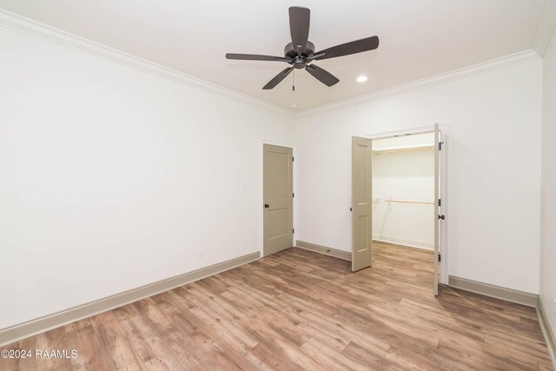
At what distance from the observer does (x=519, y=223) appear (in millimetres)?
2656

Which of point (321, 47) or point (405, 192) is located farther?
point (405, 192)

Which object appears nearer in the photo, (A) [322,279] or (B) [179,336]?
(B) [179,336]

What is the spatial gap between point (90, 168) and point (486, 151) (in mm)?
4717

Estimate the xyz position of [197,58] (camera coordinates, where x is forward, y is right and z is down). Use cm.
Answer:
(276, -99, -156)

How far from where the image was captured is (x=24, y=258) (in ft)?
6.94

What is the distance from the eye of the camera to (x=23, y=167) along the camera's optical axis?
211 centimetres

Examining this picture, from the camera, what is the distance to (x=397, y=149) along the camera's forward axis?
4.80m

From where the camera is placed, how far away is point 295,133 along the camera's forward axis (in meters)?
5.00

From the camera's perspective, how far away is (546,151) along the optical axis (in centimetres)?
230

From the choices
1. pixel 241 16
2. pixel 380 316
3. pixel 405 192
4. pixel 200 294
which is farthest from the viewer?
pixel 405 192

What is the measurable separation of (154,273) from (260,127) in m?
2.92

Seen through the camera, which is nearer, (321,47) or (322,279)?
(321,47)

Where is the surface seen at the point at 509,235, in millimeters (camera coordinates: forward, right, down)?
(2713, 2799, 609)

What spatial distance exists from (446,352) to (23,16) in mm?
4788

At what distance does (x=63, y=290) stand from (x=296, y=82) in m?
3.80

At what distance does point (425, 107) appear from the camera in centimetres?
334

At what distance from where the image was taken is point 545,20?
204 cm

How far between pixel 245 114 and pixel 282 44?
1.71m

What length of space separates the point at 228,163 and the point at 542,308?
417 centimetres

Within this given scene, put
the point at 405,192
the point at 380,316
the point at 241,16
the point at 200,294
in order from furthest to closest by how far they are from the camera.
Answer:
1. the point at 405,192
2. the point at 200,294
3. the point at 380,316
4. the point at 241,16

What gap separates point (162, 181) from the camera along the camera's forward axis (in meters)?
3.01

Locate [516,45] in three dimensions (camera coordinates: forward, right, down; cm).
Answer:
(247, 262, -154)
